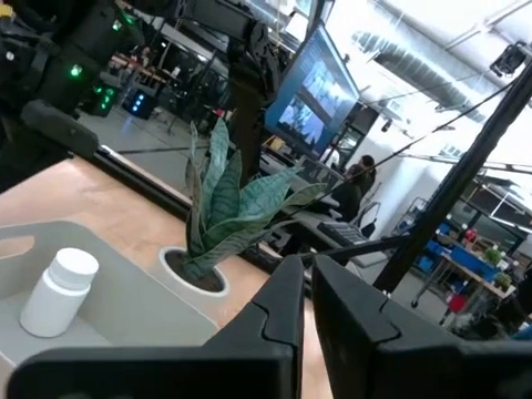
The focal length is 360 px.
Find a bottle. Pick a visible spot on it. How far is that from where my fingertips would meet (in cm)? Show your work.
Where the fingertips would meet: at (304, 266), depth ~ 11.0 cm
Bottle: at (62, 287), depth ~ 29.2 cm
Ahead = object depth - fingertip depth = 29.2 - 11.0 = 18.2 cm
Right of the fingertips ~ -18.1 cm
Down from the fingertips ~ 5.0 cm
Straight-line distance = sqrt(ahead**2 + right**2 + down**2) = sqrt(18.2**2 + (-18.1)**2 + 5.0**2) = 26.2 cm
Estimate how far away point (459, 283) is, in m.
4.292
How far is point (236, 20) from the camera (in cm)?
46.2
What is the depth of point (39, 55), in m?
0.312
